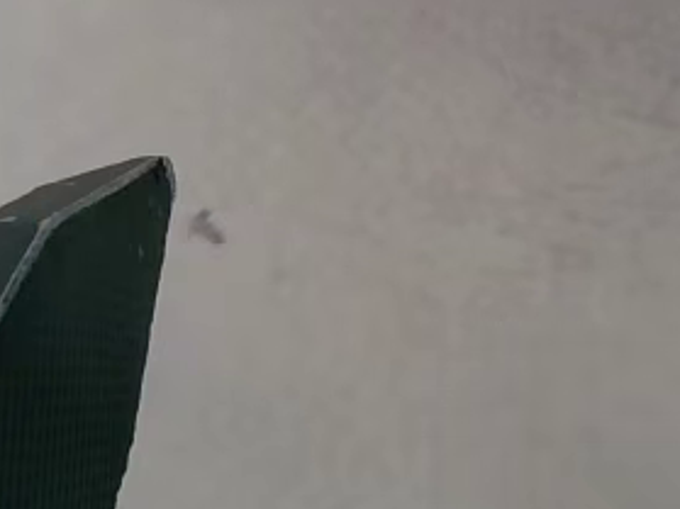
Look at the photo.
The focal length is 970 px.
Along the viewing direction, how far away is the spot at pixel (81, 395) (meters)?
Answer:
0.081 meters
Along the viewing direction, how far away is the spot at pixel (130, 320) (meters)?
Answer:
0.093 meters
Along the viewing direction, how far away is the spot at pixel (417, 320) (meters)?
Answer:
0.174 meters
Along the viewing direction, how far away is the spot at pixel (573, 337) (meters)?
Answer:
0.172 meters
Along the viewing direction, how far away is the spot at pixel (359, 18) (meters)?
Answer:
0.219 meters
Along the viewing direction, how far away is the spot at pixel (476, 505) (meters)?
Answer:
0.154 meters
